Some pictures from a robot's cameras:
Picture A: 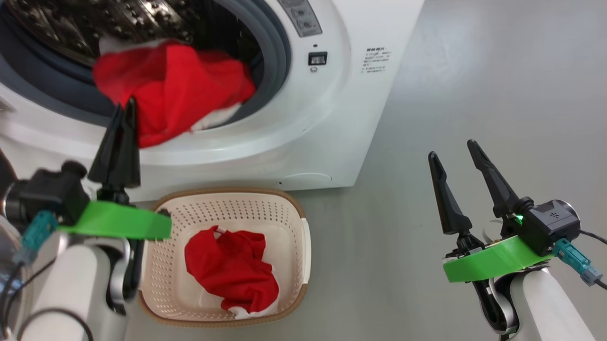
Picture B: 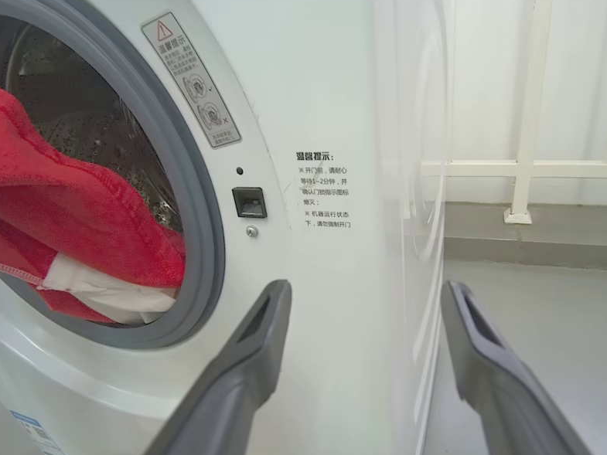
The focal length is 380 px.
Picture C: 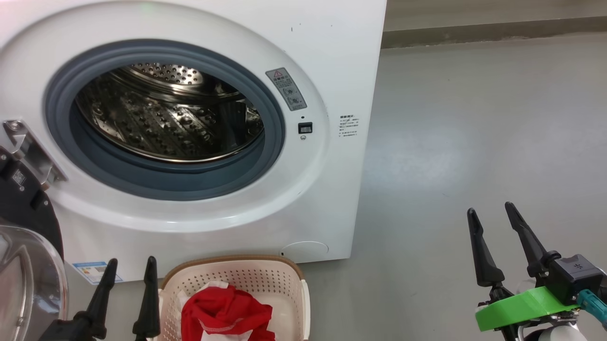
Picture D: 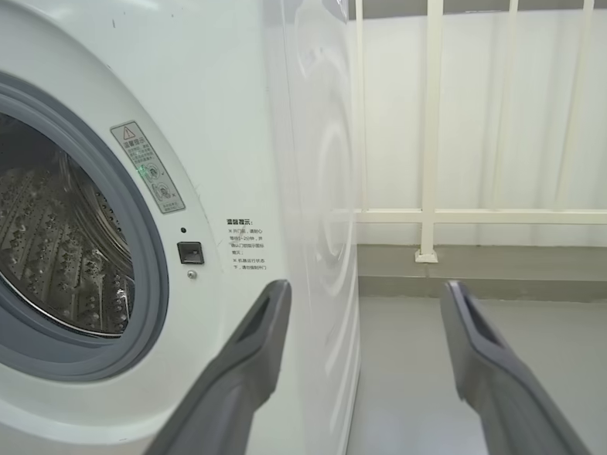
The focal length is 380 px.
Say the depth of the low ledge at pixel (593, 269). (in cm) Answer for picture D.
104 centimetres
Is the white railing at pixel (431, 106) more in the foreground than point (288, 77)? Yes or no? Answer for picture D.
no
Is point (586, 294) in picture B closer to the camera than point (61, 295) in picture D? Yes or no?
no
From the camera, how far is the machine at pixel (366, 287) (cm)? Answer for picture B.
23 centimetres
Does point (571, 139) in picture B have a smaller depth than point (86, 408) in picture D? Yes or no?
no
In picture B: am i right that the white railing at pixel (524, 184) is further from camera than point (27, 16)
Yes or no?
yes
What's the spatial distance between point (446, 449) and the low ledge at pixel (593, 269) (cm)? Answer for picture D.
78 centimetres
